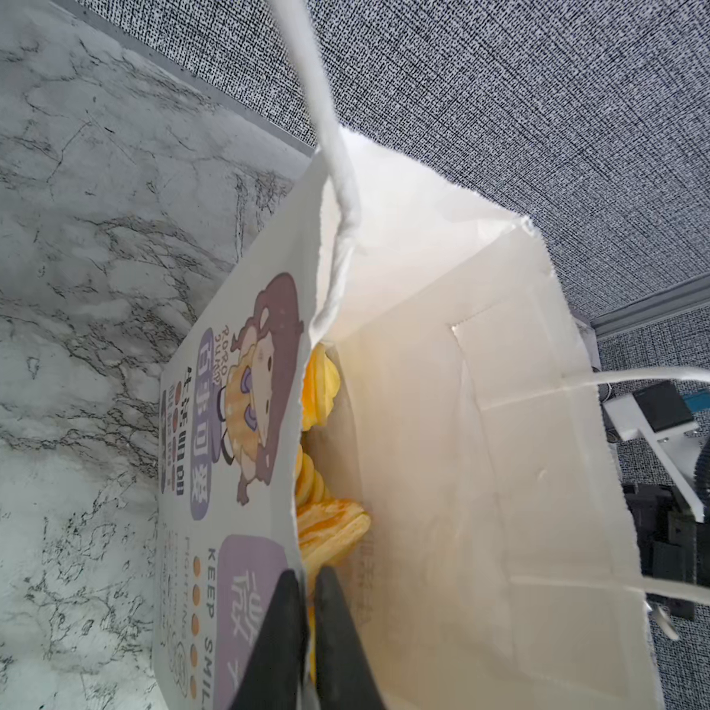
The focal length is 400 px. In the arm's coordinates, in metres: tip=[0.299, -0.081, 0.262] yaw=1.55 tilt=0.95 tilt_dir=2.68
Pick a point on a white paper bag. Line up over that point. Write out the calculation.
White paper bag: pixel (431, 348)
Going straight down, the gripper lands at: (247, 577)
Error right in the picture ≈ 0.104 m
Error up in the picture ≈ 0.092 m
Picture right, in the arm's axes = (cos(yaw), sin(yaw)) = (cos(1.55), sin(1.55)) = (0.021, 1.000)
Picture up, in the arm's axes = (-sin(yaw), cos(yaw)) = (-1.000, 0.021)
Move = error right · picture right + error up · picture up = 0.104 · (0.021, 1.000) + 0.092 · (-1.000, 0.021) = (-0.090, 0.106) m
Target = tip + move = (0.299, -0.081) + (-0.090, 0.106) = (0.209, 0.025) m
Length of the move = √((-0.090)² + 0.106²) = 0.139 m
Lined up before the move (within 0.02 m)? 0.139 ≥ 0.02, so no
